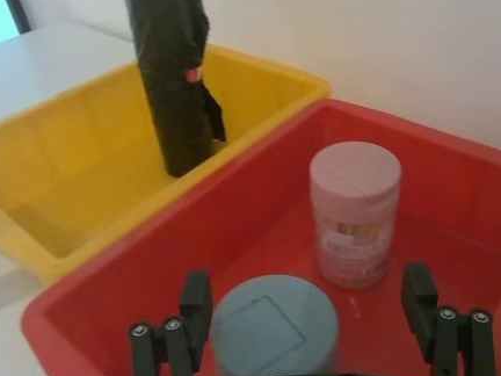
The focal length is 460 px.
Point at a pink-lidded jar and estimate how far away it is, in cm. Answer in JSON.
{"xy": [356, 209], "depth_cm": 23.7}
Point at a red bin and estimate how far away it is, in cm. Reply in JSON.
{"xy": [474, 218], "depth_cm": 29.4}
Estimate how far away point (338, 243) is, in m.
0.256
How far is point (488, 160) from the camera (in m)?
0.267
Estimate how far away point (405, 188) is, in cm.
31.7
